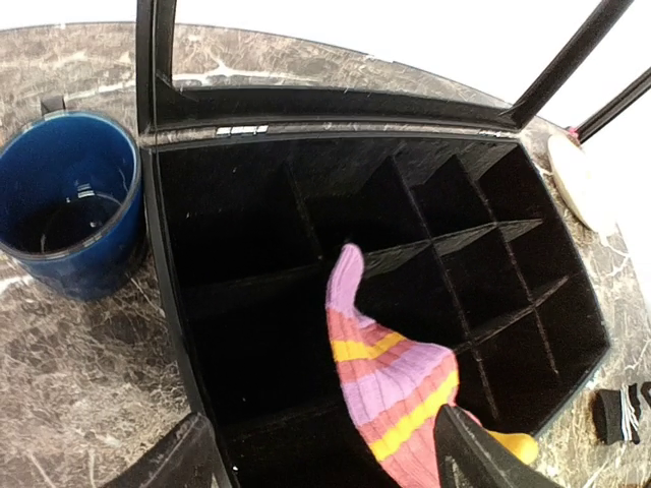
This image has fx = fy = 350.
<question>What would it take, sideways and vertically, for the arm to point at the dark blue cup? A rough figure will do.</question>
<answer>Left by 17 centimetres / up by 4 centimetres</answer>
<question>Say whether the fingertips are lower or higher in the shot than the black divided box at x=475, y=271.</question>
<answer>Lower</answer>
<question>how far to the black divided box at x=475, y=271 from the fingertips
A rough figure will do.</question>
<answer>24 centimetres</answer>
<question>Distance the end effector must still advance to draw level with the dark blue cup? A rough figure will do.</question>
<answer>13 centimetres</answer>
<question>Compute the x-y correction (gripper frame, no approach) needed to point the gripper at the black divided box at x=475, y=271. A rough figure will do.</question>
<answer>Right by 13 centimetres / down by 5 centimetres</answer>
